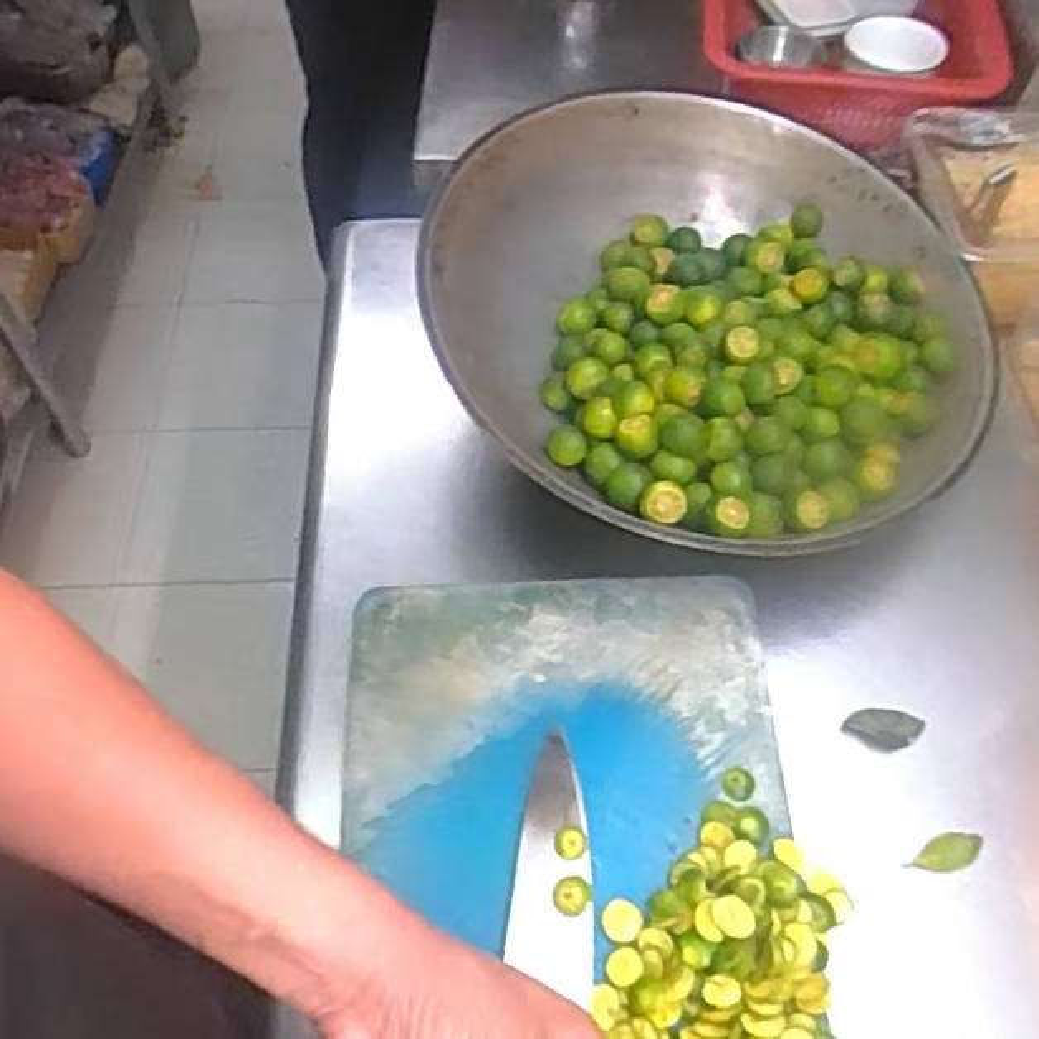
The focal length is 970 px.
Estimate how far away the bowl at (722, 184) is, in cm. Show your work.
Edges: (421, 322), (989, 322)
Actual size: about 38.1 cm
Size in pixels = 989 - 421 = 568 px
Depth = focal length * actual size / size in pixels = 970 * 38.1 / 568 = 65.1 cm
